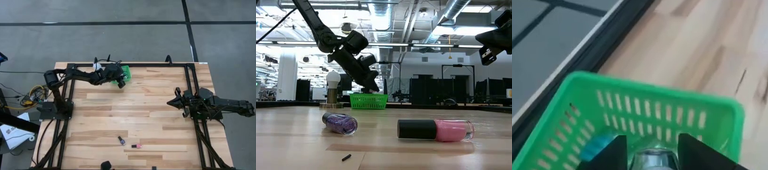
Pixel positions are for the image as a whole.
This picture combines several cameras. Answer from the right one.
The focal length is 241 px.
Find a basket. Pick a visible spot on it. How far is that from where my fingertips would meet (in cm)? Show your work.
Where the fingertips would meet: pixel (654, 140), depth ~ 11.0 cm
Basket: pixel (579, 148), depth ~ 18.4 cm
Forward = object depth - fingertip depth = 18.4 - 11.0 = 7.4 cm
Right of the fingertips ~ -5.1 cm
Down from the fingertips ~ 1.9 cm
Distance = sqrt(forward**2 + right**2 + down**2) = sqrt(7.4**2 + (-5.1)**2 + 1.9**2) = 9.2 cm
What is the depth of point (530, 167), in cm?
14.7
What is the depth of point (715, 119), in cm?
14.2
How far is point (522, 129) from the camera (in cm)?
20.0
